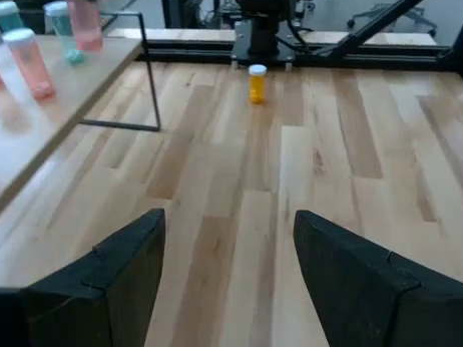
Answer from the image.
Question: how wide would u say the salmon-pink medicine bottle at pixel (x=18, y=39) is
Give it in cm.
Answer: Probably around 2.3 centimetres.

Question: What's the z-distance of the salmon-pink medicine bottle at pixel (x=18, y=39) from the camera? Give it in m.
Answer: The depth is 0.295 metres.

